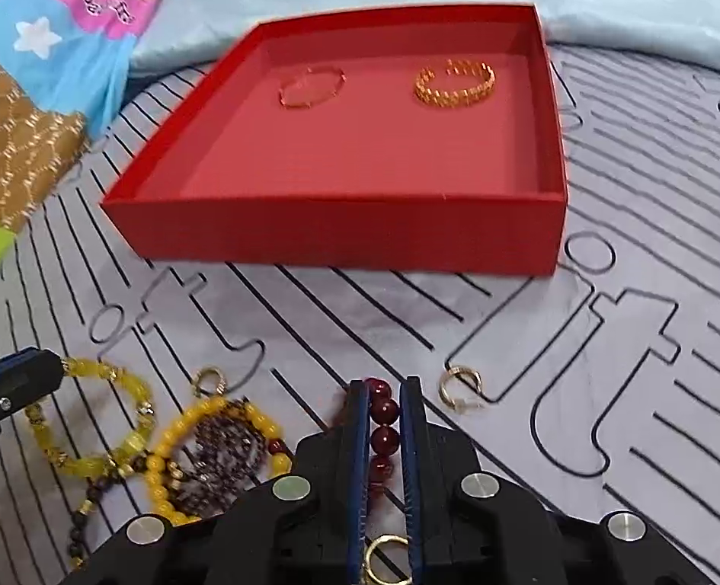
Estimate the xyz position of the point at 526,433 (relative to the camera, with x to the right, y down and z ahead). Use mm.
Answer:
(64, 55, 169)

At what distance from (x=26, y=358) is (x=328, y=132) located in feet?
0.78

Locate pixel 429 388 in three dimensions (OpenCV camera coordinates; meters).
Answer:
(0.028, 0.039, 0.190)

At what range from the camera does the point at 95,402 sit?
0.717ft

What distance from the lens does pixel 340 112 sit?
1.070ft

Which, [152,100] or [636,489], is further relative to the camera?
[152,100]

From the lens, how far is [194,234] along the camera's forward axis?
23.8cm

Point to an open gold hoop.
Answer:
(462, 387)

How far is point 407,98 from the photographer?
0.32 m

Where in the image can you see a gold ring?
(388, 561)

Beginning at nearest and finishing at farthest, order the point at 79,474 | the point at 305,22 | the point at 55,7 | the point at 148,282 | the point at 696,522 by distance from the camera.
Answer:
the point at 696,522 < the point at 79,474 < the point at 148,282 < the point at 305,22 < the point at 55,7

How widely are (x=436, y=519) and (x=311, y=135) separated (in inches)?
11.33

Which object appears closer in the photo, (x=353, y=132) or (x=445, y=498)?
(x=445, y=498)

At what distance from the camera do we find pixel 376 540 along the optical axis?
0.511 feet

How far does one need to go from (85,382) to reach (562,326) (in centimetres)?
24.5

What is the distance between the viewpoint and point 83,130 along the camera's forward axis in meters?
0.41

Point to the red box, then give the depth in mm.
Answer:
(338, 233), 212 mm

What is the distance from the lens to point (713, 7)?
0.32 meters

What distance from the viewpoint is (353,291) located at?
22.6 centimetres
